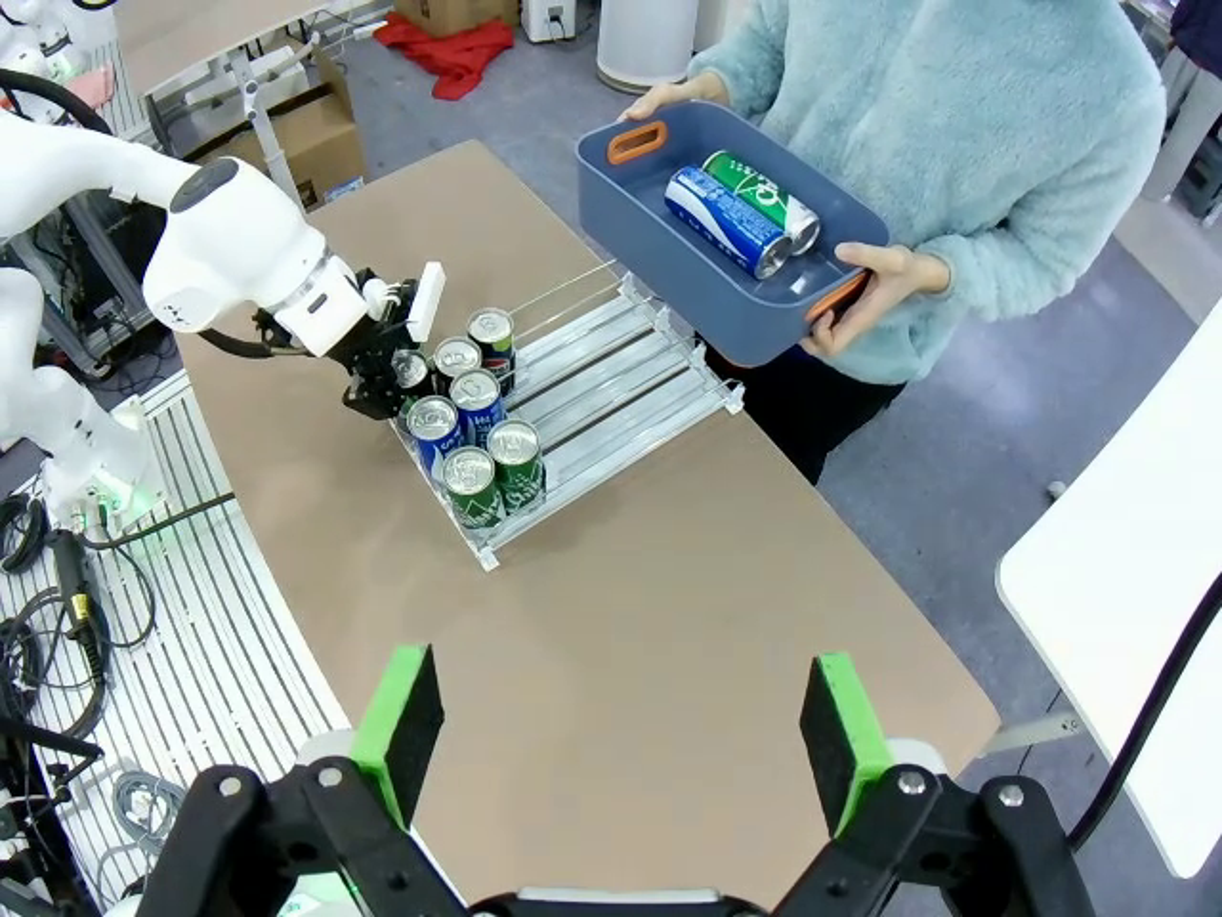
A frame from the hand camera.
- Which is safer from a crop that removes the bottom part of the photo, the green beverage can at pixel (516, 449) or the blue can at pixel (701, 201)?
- the blue can
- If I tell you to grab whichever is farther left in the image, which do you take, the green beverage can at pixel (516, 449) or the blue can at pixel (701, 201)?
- the green beverage can
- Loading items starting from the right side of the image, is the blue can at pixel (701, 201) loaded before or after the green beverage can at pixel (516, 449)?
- before
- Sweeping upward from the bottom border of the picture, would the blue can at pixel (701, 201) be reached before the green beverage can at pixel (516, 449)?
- no
